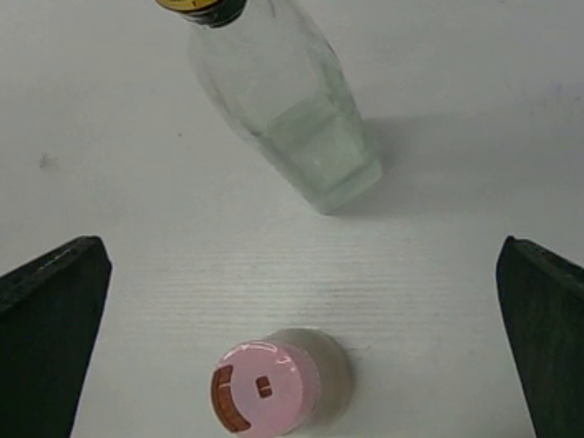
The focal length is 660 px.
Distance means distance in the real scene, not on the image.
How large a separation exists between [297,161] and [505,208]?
0.534 feet

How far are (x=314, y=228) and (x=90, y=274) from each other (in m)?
0.304

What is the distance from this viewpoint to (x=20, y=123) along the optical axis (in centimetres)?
50.8

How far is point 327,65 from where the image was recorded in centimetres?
28.1

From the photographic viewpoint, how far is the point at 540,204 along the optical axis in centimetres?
40.8

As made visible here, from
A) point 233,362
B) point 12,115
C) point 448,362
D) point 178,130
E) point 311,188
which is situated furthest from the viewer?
point 12,115

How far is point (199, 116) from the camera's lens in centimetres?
47.4

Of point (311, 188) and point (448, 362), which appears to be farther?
point (448, 362)

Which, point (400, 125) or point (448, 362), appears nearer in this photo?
point (448, 362)

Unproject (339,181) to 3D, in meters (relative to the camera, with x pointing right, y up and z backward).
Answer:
(0.029, 0.023, -0.395)

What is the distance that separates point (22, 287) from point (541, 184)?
1.189 feet

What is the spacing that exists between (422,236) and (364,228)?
0.038m

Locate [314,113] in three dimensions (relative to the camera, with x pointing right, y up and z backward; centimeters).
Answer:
(1.0, 4.7, -28.6)

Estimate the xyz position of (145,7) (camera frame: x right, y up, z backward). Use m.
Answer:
(-0.115, 0.166, -0.502)

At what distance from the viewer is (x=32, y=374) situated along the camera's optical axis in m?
0.115

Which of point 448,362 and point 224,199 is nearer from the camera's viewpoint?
point 448,362

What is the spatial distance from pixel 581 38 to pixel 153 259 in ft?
1.069

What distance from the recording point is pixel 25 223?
491 millimetres

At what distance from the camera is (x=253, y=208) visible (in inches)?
17.79

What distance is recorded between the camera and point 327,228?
1.434 ft

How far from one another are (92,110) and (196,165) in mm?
100

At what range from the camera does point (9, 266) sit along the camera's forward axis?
48.7cm

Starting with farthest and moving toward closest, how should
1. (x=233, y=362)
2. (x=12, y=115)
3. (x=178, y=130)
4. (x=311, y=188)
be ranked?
(x=12, y=115) → (x=178, y=130) → (x=311, y=188) → (x=233, y=362)
